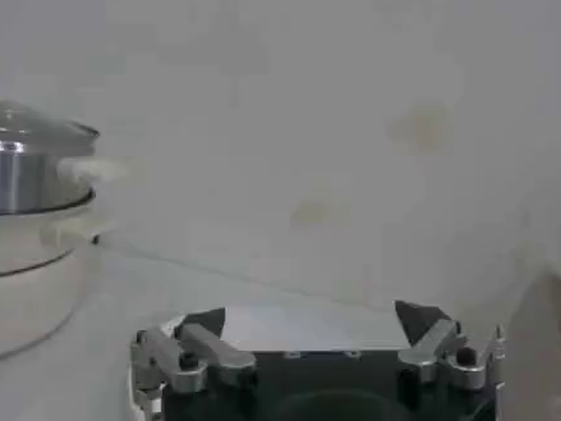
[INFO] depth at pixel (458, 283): 69.8 centimeters
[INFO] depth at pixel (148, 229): 74.0 centimeters
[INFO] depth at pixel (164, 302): 58.9 centimeters
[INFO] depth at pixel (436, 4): 63.2 centimeters
